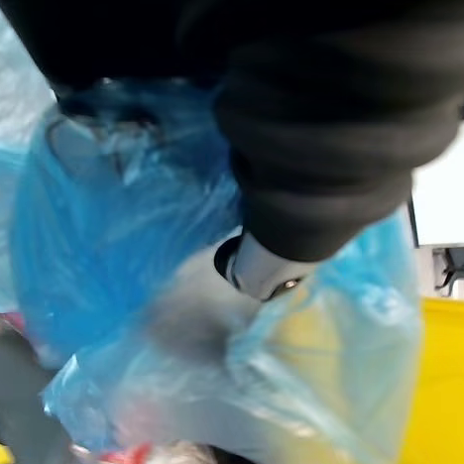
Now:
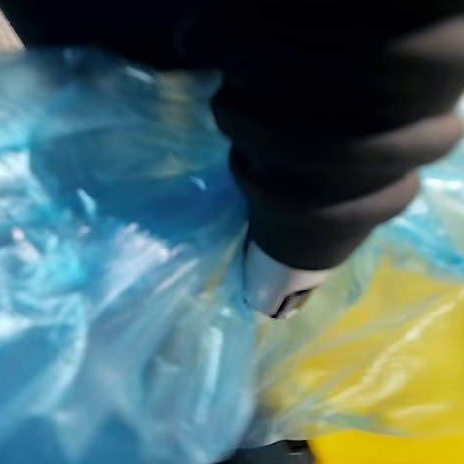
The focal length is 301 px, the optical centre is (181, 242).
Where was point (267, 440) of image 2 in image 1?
out of view
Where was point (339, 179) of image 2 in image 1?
on the gripper
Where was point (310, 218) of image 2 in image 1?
on the gripper
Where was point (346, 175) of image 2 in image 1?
on the gripper
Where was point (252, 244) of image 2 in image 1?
on the gripper
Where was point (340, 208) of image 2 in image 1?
on the gripper
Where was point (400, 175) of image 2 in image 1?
on the gripper
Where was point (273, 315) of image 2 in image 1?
on the gripper
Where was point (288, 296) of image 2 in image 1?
on the gripper
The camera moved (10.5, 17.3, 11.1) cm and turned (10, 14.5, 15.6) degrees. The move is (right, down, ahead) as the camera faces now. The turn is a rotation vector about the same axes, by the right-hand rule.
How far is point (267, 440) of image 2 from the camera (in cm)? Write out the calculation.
In image 1: out of view, so can't triangulate
Depth ≈ 12.9 cm
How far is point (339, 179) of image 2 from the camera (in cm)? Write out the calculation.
In image 1: it moves with the camera, so can't triangulate
Depth ≈ 7.0 cm
